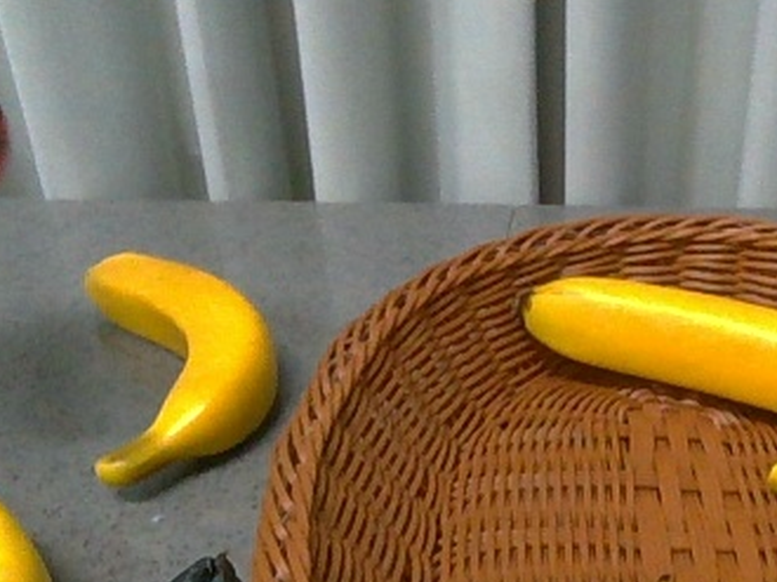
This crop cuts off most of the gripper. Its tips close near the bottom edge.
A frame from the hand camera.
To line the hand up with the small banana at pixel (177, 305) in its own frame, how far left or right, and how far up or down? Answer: left 6.5 inches, down 4.9 inches
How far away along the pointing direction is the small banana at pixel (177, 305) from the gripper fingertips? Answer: 12.3 inches
